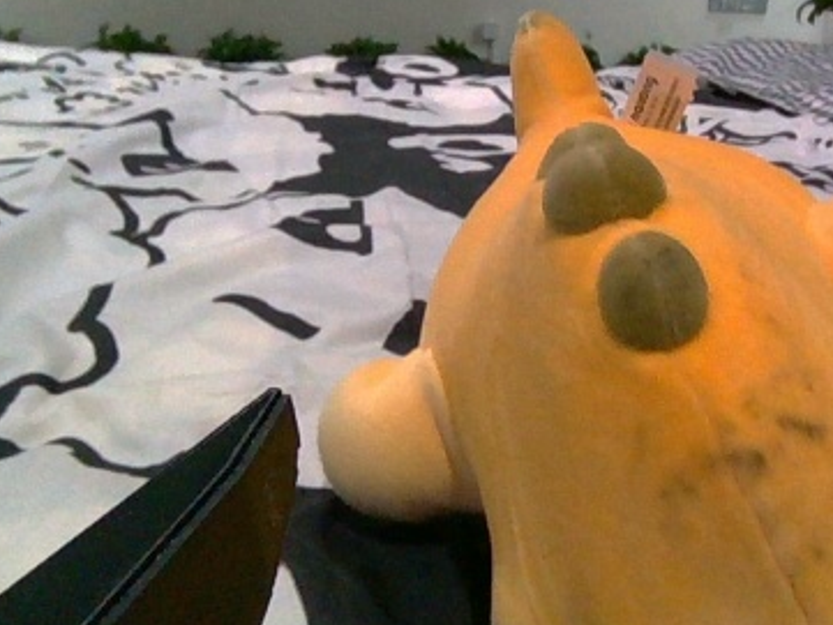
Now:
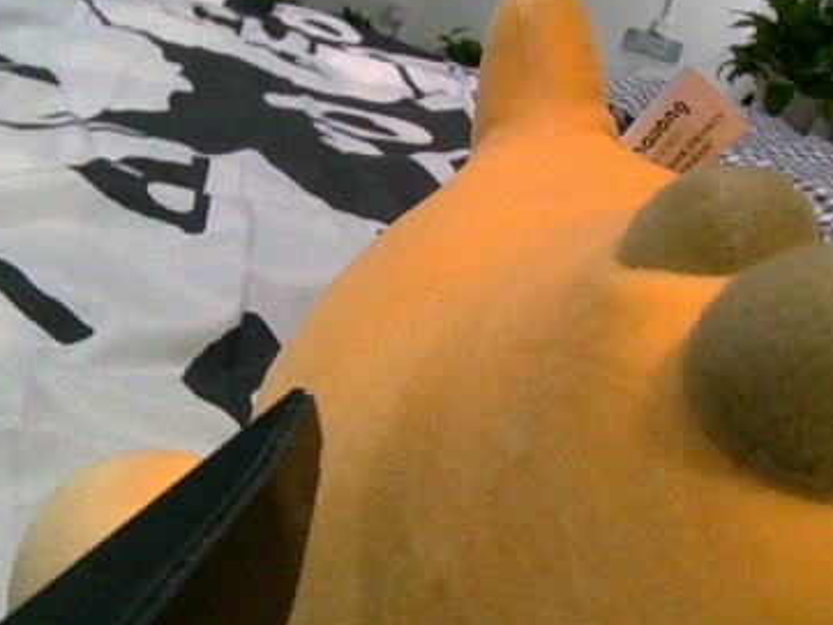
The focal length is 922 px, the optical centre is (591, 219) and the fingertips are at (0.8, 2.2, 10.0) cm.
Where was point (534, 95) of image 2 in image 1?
[545, 103]
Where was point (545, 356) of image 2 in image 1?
[520, 284]
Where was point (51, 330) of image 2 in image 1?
[294, 333]
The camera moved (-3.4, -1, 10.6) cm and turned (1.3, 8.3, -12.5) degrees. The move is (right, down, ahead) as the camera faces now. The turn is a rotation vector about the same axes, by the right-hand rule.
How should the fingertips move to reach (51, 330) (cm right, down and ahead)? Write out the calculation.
In image 1: (294, 333)
Lens distortion: too large to triangulate
Estimated depth ≈ 25.7 cm
Right of the camera = (x − centre x) × depth / focal length = (51 − 591) × 25.7 / 922 = -15.1 cm
Down from the camera = (y − centre y) × depth / focal length = (330 − 219) × 25.7 / 922 = 3.1 cm
Offset = (right, down, depth) − fingertips = (-15.1, 3.1, 25.7) − (0.8, 2.2, 10.0) = (-15.9, 0.9, 15.7) cm
Is that point where the fingertips would close? no
